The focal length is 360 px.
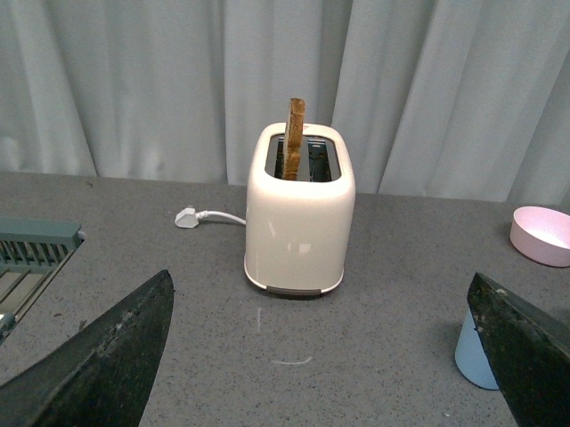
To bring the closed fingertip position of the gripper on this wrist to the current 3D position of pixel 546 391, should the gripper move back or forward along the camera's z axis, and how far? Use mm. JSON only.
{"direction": "back", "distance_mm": 28}

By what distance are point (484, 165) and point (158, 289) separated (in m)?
0.744

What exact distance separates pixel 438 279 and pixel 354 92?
1.131 ft

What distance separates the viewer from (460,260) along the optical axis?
0.568 m

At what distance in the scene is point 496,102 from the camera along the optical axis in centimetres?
62.0

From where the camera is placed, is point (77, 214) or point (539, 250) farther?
point (77, 214)

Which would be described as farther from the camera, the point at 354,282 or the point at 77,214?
the point at 77,214

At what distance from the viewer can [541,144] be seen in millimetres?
674

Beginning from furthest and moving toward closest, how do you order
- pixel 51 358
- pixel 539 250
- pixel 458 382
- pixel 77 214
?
1. pixel 77 214
2. pixel 539 250
3. pixel 458 382
4. pixel 51 358

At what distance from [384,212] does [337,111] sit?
0.207 m

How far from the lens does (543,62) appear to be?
580 mm

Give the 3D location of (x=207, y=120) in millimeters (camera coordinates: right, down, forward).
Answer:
(-146, -187, 676)

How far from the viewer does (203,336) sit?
41.9 cm

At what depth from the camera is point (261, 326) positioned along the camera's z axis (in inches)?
17.21

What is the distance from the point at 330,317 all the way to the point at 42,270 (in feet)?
1.592

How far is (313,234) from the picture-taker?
16.35 inches

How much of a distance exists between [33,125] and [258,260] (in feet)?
1.869

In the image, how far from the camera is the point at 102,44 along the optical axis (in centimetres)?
60.7

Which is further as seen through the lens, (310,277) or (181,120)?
(181,120)

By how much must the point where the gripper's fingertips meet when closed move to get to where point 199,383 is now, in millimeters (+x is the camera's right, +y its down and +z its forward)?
(-100, 155, 269)

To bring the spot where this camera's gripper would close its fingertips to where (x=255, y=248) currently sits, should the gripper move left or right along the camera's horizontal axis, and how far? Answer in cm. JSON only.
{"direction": "left", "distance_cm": 4.7}

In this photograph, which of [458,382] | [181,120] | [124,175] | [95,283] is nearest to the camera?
[458,382]

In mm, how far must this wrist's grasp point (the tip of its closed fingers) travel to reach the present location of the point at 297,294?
388

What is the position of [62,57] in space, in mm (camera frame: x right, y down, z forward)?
(-391, -285, 620)

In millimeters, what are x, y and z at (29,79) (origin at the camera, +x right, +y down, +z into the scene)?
(-452, -247, 625)

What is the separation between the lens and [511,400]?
0.273 feet

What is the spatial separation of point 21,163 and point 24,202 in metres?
0.140
